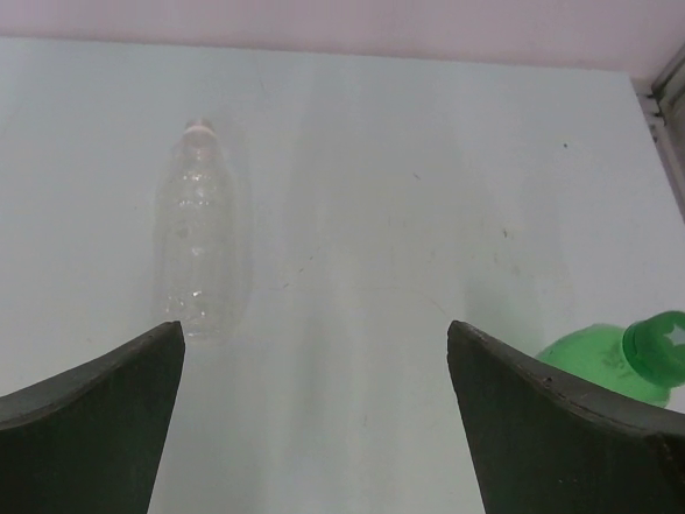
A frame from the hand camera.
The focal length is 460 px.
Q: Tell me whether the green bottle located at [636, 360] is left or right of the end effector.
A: right
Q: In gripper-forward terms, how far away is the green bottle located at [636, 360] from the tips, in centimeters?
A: about 2.3 centimeters
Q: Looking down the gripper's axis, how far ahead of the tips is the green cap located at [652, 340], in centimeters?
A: about 2.7 centimeters
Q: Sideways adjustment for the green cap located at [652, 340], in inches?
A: right by 6.0 inches
